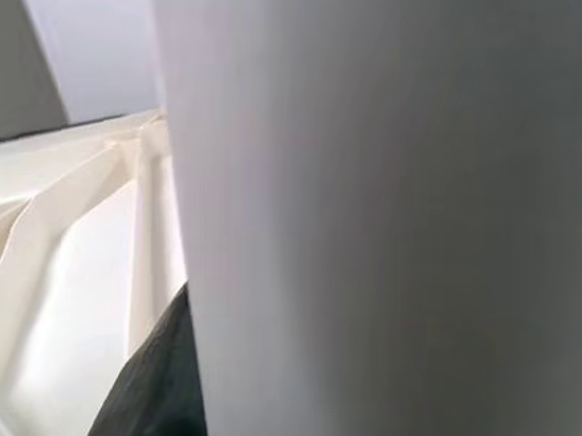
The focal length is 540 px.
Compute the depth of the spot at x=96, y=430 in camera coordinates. 6.2cm
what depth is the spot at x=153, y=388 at 6.2cm
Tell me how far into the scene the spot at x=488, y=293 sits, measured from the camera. 5.0cm
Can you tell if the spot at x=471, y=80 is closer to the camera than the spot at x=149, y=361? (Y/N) Y
